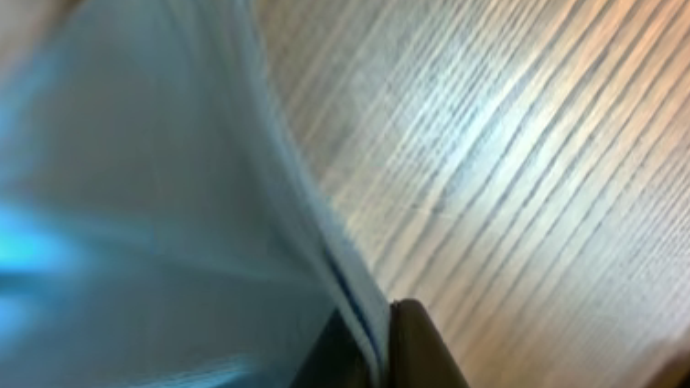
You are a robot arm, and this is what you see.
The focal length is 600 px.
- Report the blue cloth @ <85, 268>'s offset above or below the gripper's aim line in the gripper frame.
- Down by 4.7 cm.
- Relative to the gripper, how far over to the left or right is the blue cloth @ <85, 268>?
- Left by 9.0 cm.
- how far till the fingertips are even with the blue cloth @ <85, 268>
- Around 7.2 cm.
